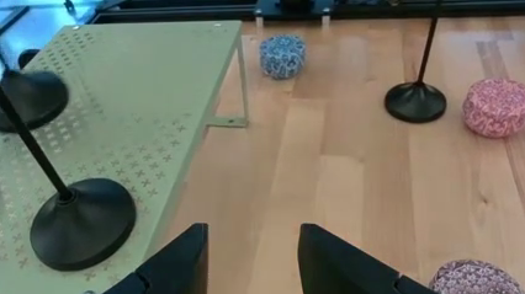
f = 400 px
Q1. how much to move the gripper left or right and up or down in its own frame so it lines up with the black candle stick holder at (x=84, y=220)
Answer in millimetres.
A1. 90 left, 56 down

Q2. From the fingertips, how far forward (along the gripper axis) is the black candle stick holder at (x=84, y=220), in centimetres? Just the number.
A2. 12.1

